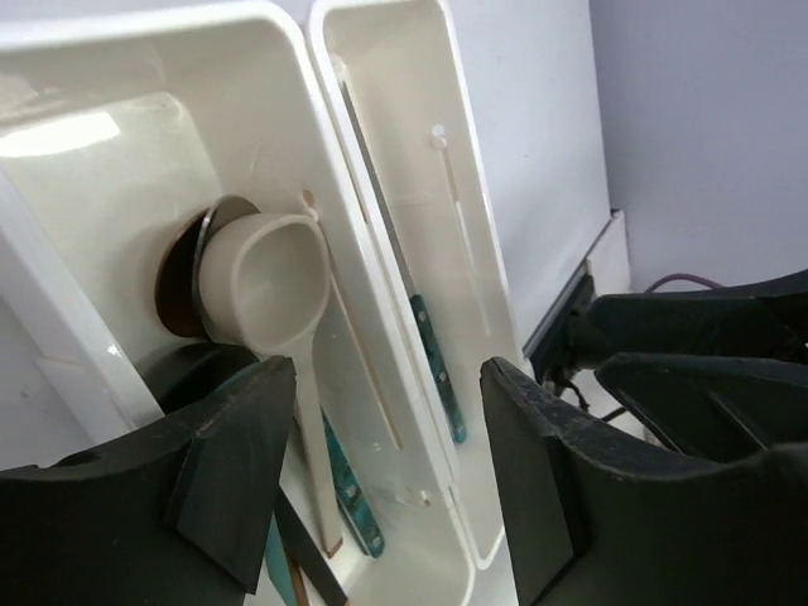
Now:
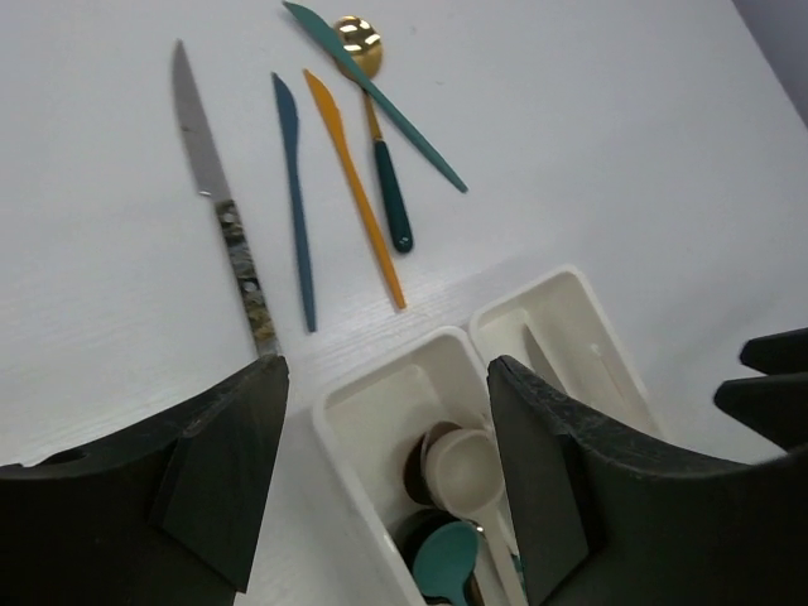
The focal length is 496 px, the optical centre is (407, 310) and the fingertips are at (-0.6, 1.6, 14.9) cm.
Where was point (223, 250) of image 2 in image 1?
out of view
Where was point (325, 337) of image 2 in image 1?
out of view
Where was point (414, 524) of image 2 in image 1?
[180, 371]
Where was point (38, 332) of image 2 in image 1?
out of view
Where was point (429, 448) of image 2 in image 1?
[209, 242]
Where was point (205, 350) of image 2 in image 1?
out of view
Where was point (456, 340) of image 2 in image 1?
[284, 39]
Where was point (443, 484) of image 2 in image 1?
[240, 300]
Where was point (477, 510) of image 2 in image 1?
[288, 341]
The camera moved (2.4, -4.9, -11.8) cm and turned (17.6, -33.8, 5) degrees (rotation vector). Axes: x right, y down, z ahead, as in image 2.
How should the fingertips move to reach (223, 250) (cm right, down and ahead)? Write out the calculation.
In image 1: out of view, so can't triangulate
Estimated depth ~ 30.3 cm
Right of the camera = (x - centre x) * depth / focal length = (223 - 407) * 30.3 / 496 = -11.2 cm
Down from the camera = (y - centre y) * depth / focal length = (250 - 310) * 30.3 / 496 = -3.7 cm
Offset = (right, down, depth) - fingertips = (-11.2, -3.7, 30.3) - (-0.6, 1.6, 14.9) = (-10.6, -5.3, 15.4) cm
Would the fingertips close on that exact spot? no
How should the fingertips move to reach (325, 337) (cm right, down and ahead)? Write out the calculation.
In image 1: out of view, so can't triangulate
Estimated depth ~ 31.2 cm
Right of the camera = (x - centre x) * depth / focal length = (325 - 407) * 31.2 / 496 = -5.2 cm
Down from the camera = (y - centre y) * depth / focal length = (337 - 310) * 31.2 / 496 = 1.7 cm
Offset = (right, down, depth) - fingertips = (-5.2, 1.7, 31.2) - (-0.6, 1.6, 14.9) = (-4.6, 0.1, 16.3) cm
Would the fingertips close on that exact spot? no
